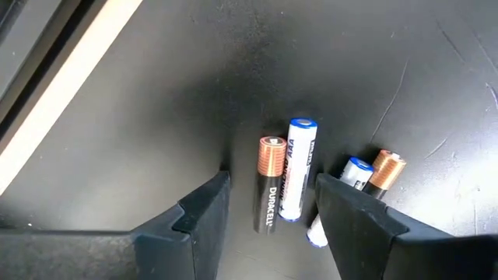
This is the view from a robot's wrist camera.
Which way should I jog the tool to line it up with the slim silvery-white cylindrical battery @ (x=359, y=170), left or right?

right

sideways move needed to align with the dark copper-tipped battery @ (x=272, y=144) (m)?

left by 0.002 meters

How far is the dark copper-tipped battery @ (x=272, y=144) from the tool's pointing line, up or down, in the wrist camera image (m)?

up by 0.022 meters

